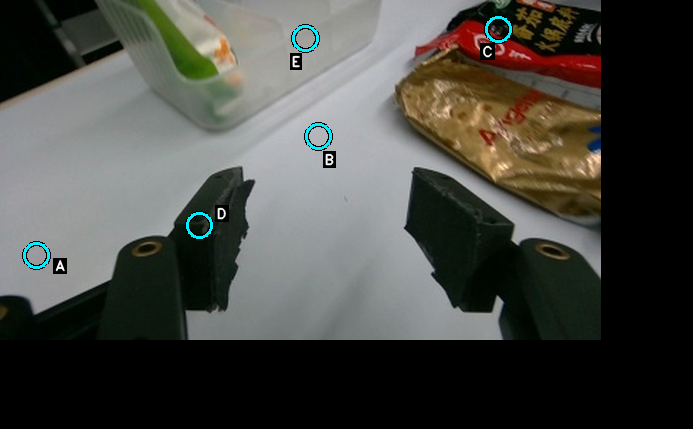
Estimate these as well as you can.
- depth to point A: 18.7 centimetres
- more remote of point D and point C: Point C
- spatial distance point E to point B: 7.9 centimetres
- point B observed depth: 24.2 centimetres
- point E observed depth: 24.5 centimetres
